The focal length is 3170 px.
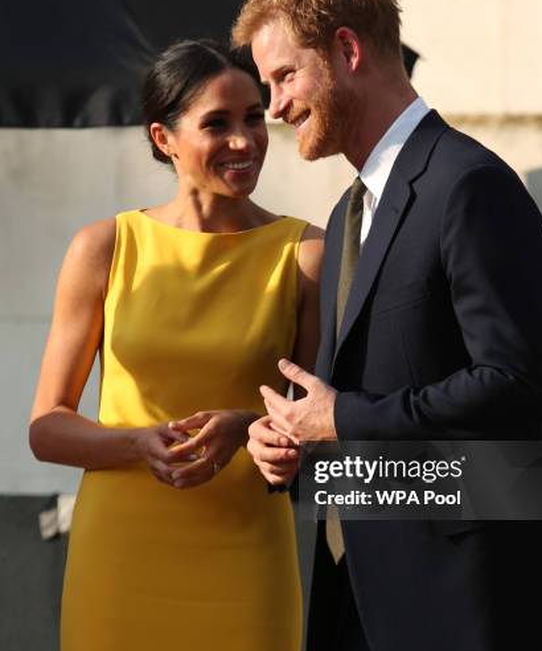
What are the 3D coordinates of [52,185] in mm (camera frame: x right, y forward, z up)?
(-772, 11181, 492)

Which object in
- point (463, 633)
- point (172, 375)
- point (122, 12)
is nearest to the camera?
point (463, 633)

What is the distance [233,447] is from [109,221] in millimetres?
942

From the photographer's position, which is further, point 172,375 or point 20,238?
point 20,238

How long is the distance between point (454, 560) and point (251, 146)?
6.40ft

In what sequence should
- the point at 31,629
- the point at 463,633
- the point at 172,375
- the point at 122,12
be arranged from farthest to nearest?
the point at 31,629
the point at 122,12
the point at 172,375
the point at 463,633

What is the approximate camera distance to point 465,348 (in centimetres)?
530

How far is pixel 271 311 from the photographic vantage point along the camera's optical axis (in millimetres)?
7129

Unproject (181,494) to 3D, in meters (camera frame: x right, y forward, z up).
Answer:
(-0.20, 7.06, -0.38)

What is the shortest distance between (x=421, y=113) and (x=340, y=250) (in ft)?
1.28

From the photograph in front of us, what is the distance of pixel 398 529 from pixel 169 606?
1708mm

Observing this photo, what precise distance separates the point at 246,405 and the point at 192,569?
38 centimetres

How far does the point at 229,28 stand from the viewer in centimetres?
903

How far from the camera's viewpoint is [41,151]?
11190 mm

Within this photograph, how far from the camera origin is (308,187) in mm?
10956

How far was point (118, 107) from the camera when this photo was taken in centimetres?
931

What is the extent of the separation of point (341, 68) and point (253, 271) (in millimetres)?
1630

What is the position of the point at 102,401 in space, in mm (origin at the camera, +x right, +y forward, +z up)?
(-387, 7264, -174)

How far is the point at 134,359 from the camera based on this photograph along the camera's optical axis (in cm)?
704

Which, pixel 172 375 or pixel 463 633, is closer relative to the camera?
pixel 463 633

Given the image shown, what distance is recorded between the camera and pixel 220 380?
7.00 meters

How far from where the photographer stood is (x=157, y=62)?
733 centimetres

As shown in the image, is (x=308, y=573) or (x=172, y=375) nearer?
(x=172, y=375)
